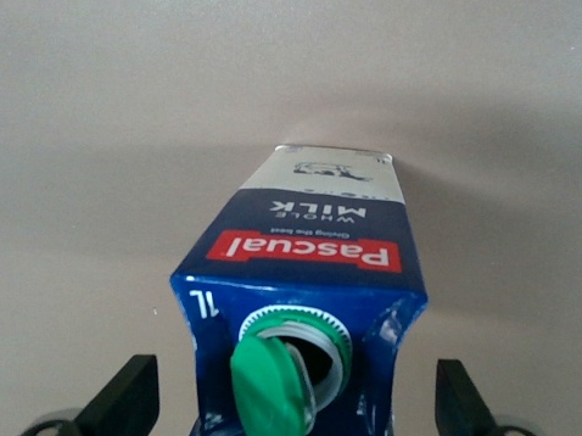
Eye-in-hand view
camera depth of the milk located at x=300, y=309	4.8 in
camera depth of the spot at pixel x=111, y=426	4.8 in
camera depth of the spot at pixel x=136, y=285	14.1 in
camera depth of the spot at pixel x=333, y=67	11.3 in
camera depth of the spot at pixel x=119, y=362	15.1 in
camera depth of the spot at pixel x=393, y=194	8.2 in
the spot at pixel x=434, y=83 z-depth	11.1 in
the spot at pixel x=38, y=89–the milk located at x=300, y=309 distance	10.9 in
